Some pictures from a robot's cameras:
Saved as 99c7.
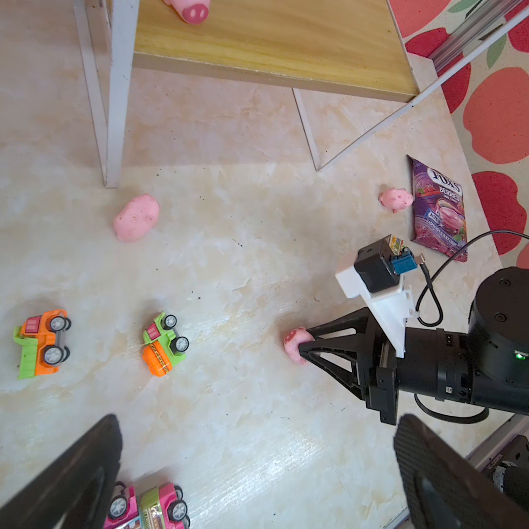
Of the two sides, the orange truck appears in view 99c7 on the left.
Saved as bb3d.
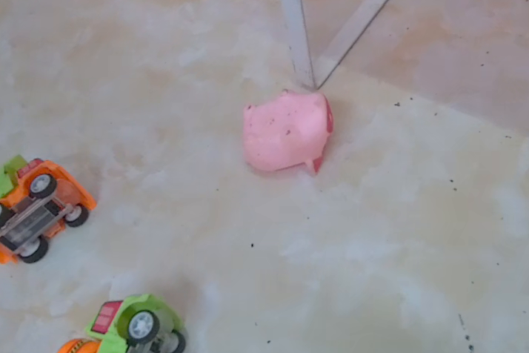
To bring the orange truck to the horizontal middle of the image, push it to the right.
